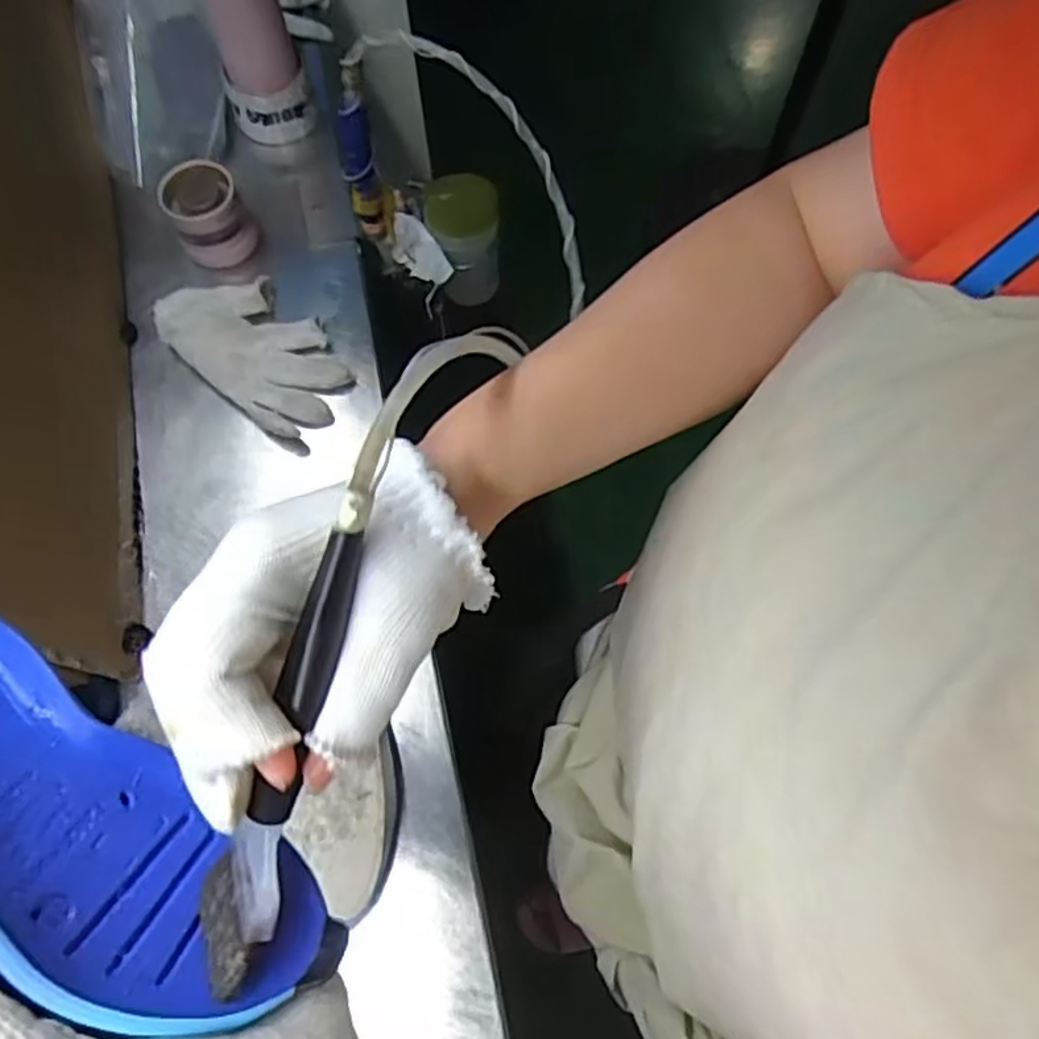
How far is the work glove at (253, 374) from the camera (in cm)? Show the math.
Endpoints: (175, 290), (333, 424)
Physical size ≈ 17.7 cm
Apparent size = sqrt((333 - 175)^2 + (424 - 290)^2) = 207 px
Focal length ≈ 780 px
Distance = focal length * physical size / apparent size = 780 * 17.7 / 207 = 66.7 cm
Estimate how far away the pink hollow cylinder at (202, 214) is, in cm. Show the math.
Endpoints: (180, 163), (235, 267)
Physical size ≈ 10.5 cm
Apparent size = sqrt((235 - 180)^2 + (267 - 163)^2) = 118 px
Distance = focal length * physical size / apparent size = 780 * 10.5 / 118 = 69.4 cm
